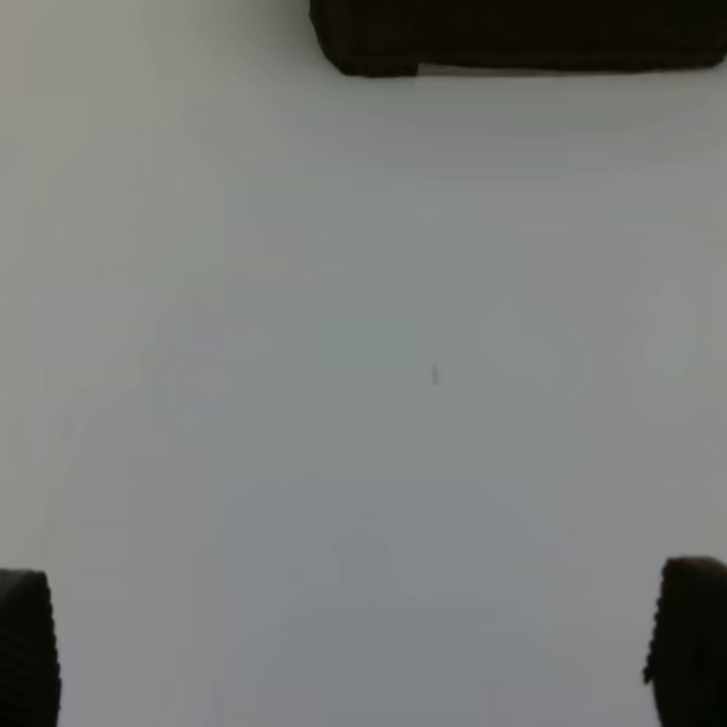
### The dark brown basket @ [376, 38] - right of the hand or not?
Yes

